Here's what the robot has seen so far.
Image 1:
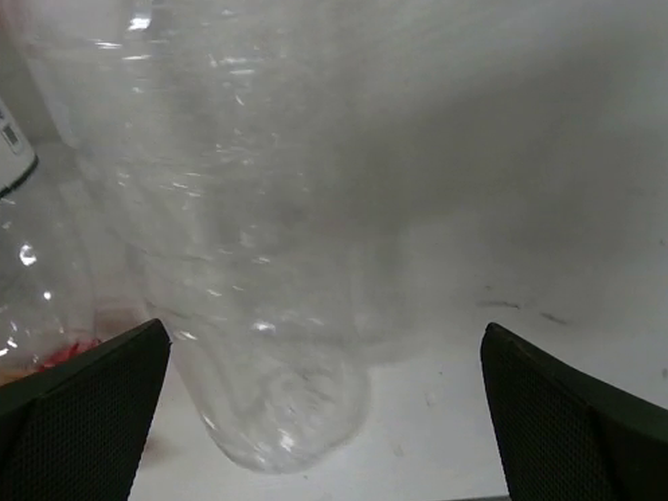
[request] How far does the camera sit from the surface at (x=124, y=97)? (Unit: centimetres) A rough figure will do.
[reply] about 17 cm
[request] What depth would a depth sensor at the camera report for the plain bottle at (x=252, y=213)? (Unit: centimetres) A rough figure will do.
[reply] about 19 cm
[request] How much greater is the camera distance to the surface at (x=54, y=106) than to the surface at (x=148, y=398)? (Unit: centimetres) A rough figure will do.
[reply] about 4 cm
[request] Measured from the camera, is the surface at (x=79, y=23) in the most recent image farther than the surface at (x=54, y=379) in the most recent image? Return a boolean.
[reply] true
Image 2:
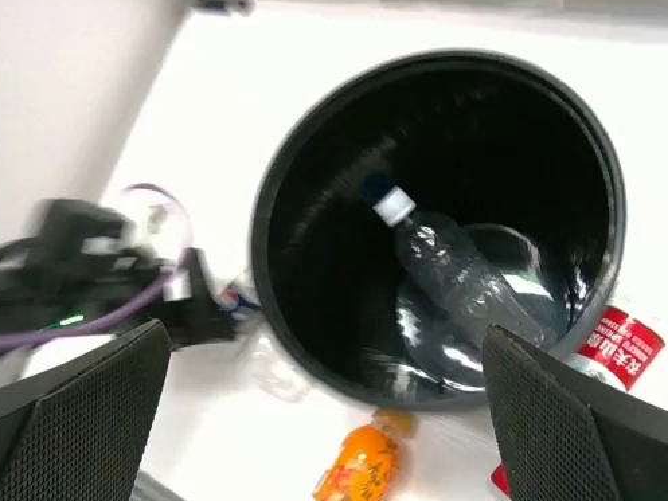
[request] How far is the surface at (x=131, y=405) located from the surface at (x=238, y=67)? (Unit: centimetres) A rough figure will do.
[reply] about 75 cm
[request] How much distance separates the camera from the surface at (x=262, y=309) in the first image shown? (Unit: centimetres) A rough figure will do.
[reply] about 22 cm
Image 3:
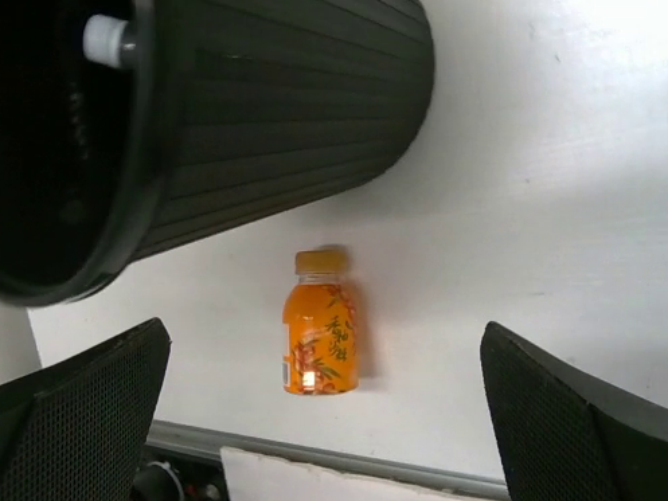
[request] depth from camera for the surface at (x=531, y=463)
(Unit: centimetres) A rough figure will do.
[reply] about 11 cm
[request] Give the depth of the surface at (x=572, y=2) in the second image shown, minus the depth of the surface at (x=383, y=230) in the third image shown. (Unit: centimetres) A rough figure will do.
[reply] 18 cm
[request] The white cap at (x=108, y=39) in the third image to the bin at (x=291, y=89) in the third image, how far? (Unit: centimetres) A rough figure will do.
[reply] about 20 cm
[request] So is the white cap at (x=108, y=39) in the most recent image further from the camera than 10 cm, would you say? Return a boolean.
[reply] true
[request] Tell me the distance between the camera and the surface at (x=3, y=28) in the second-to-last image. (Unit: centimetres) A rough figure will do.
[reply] about 69 cm
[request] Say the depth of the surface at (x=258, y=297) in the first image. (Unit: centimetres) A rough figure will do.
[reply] about 22 cm
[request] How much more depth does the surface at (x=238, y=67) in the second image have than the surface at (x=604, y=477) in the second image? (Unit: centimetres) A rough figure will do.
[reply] about 73 cm
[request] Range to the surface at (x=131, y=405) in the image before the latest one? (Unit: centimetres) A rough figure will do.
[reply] about 12 cm
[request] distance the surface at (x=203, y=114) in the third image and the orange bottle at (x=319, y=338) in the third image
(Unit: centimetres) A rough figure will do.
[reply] about 27 cm
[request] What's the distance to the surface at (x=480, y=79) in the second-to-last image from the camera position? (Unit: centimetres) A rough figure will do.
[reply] about 36 cm
